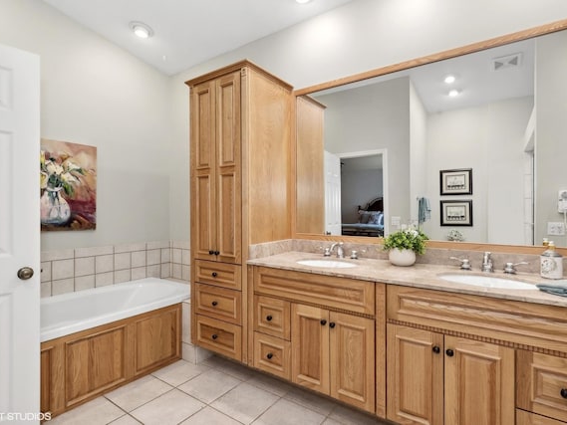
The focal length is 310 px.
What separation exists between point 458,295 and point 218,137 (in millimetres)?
1863

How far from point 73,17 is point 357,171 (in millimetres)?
2871

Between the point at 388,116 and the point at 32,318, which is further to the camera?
the point at 388,116

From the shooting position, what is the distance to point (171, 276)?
3625 millimetres

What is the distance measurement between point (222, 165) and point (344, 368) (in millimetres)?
1589

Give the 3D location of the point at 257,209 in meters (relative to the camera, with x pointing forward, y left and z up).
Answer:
(2.29, 0.19, 0.02)

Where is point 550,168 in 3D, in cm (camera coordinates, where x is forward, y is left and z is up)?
(166, -146, 24)

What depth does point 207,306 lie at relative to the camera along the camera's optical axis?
244 cm

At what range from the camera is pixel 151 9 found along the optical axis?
265cm

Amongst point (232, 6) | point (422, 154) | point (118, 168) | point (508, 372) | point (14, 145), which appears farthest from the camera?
point (118, 168)

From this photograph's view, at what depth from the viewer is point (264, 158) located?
2.34 metres

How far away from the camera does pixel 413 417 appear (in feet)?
5.06

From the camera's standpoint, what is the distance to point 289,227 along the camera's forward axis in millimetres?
2638

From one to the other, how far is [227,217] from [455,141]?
1638 millimetres

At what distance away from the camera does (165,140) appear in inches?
141

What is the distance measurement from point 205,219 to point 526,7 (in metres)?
2.45

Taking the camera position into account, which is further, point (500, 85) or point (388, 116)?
point (388, 116)

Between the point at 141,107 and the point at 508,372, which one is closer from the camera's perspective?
the point at 508,372

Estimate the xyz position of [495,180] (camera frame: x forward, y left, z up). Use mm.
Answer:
(1838, -1283, 193)

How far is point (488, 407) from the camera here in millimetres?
1352

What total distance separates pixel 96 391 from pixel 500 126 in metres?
3.14

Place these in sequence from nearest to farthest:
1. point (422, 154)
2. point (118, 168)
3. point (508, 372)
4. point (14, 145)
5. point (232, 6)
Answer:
point (508, 372)
point (14, 145)
point (422, 154)
point (232, 6)
point (118, 168)

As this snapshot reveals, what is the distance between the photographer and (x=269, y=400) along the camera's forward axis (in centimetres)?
209
